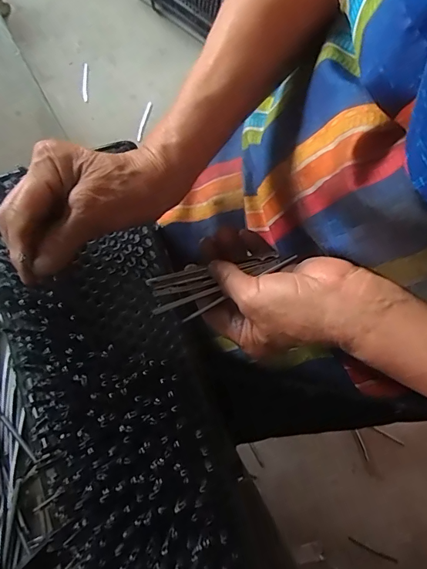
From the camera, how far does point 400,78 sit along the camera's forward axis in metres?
0.204

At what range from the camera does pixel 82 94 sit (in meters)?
1.074

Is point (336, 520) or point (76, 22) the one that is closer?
point (336, 520)

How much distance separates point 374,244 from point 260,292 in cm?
7.8

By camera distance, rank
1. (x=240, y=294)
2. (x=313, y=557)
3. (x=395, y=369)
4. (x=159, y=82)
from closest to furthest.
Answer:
(x=395, y=369) → (x=240, y=294) → (x=313, y=557) → (x=159, y=82)

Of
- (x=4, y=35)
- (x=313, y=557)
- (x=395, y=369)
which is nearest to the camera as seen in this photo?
(x=395, y=369)

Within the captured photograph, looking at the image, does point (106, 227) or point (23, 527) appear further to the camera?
point (23, 527)

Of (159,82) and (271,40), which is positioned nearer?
(271,40)

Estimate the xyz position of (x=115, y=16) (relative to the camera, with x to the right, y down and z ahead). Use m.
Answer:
(-0.253, -0.690, 1.120)

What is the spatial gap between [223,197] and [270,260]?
0.443ft

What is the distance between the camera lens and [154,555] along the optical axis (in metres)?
0.298

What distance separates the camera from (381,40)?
0.206 meters

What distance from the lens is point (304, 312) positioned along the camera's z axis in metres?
0.275

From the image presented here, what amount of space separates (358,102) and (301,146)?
0.056 m

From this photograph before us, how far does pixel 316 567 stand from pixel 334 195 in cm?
86.8

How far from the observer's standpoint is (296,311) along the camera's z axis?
0.905 ft

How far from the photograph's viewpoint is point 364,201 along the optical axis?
0.261 m

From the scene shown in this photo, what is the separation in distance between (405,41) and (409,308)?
0.150 metres

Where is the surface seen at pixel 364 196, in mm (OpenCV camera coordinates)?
(91, -53, 261)

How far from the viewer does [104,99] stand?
1076mm

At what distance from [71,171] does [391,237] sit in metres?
0.202

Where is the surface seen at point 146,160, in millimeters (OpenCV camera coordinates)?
(-45, -83, 292)

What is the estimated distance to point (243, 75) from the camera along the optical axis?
0.303 metres
